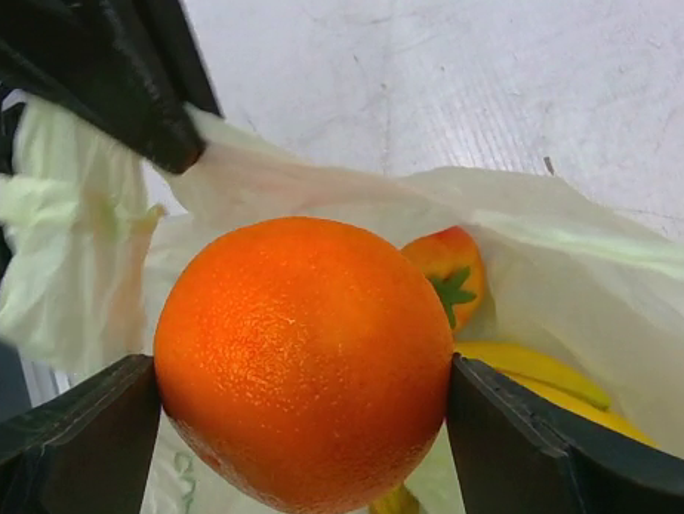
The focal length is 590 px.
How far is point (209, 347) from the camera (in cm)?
12.2
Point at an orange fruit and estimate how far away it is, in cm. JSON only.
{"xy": [304, 348], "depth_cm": 11.8}
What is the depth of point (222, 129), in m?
0.127
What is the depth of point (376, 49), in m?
0.412
